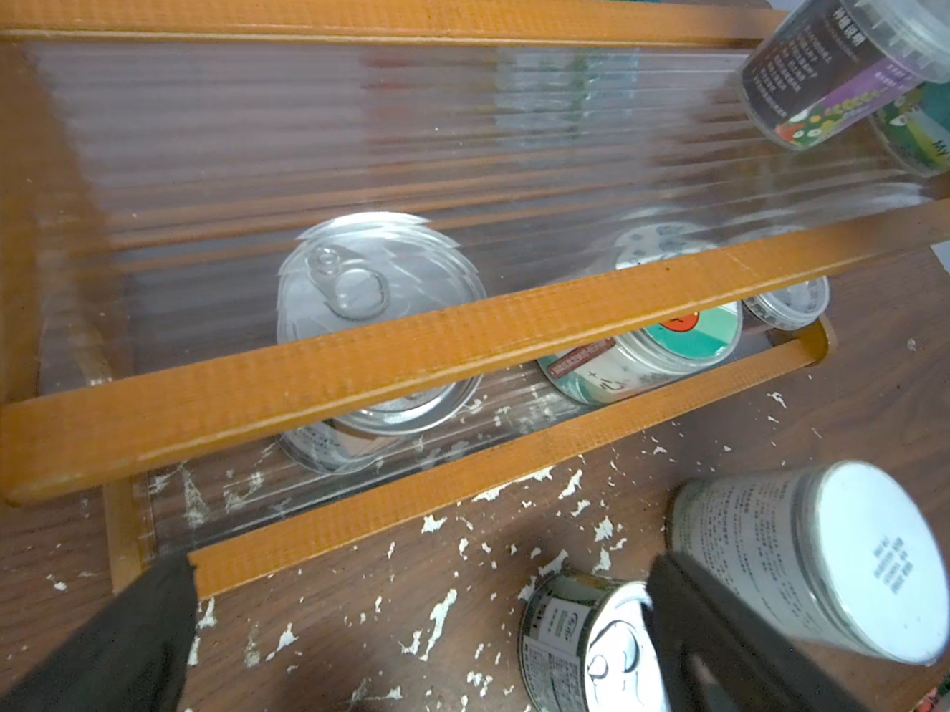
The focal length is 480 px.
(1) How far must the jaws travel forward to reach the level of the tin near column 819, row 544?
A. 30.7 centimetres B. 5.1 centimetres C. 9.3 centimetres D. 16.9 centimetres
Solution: C
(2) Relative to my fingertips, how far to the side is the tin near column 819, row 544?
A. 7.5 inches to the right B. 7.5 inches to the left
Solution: A
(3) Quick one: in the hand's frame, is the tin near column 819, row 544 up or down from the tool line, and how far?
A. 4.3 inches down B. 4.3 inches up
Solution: A
